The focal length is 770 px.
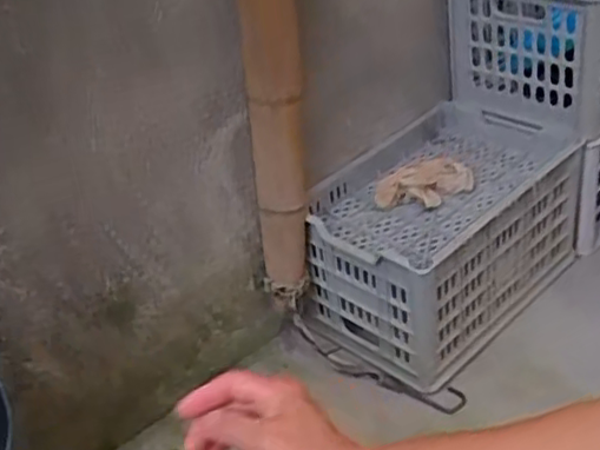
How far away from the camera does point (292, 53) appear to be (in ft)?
3.552

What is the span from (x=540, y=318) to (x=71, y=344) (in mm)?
814

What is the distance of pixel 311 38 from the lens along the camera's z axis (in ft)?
3.736

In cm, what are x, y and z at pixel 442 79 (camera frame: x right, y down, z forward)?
(26.6, -27.2, 144.5)

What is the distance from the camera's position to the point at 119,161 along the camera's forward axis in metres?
1.036

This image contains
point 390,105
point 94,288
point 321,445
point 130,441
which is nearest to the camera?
point 321,445

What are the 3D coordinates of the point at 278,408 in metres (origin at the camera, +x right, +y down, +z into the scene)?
(-0.014, 0.119, 0.498)

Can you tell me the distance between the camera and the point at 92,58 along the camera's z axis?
0.929 m

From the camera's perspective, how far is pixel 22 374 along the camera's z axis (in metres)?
1.006

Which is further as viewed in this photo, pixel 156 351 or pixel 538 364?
pixel 538 364

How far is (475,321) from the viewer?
4.120 ft

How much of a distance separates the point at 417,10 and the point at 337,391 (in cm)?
67.1

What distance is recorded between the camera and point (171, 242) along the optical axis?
3.682 feet

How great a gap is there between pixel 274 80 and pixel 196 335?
0.426m

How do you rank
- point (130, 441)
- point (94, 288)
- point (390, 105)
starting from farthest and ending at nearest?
point (390, 105) > point (130, 441) > point (94, 288)

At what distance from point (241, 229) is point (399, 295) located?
0.267 metres

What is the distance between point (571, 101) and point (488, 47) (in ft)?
0.604

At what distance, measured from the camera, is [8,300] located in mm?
948

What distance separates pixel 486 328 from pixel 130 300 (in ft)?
1.928

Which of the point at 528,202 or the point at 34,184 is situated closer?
the point at 34,184

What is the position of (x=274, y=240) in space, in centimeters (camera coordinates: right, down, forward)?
(-4.1, 2.5, 121.9)

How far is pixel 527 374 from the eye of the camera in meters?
1.363

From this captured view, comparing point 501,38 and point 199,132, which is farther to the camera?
point 501,38
